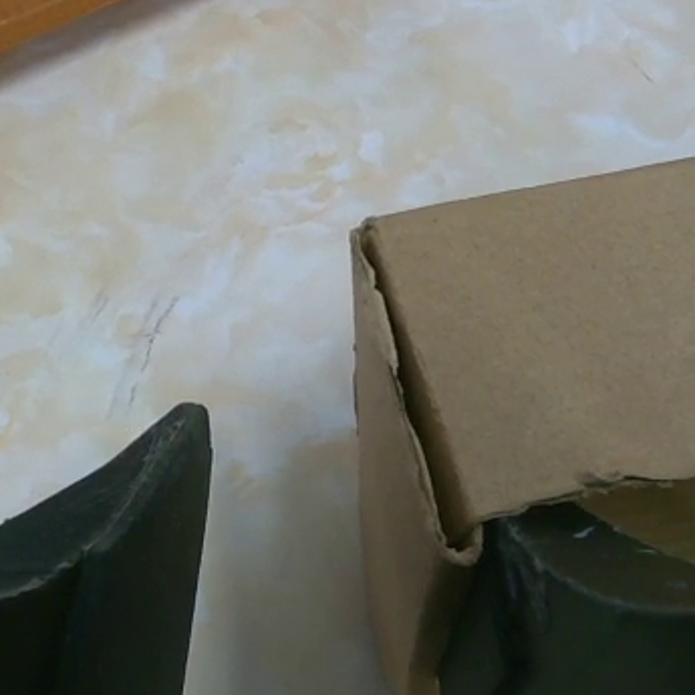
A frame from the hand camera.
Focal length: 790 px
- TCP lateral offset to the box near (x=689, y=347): 5.0 cm right
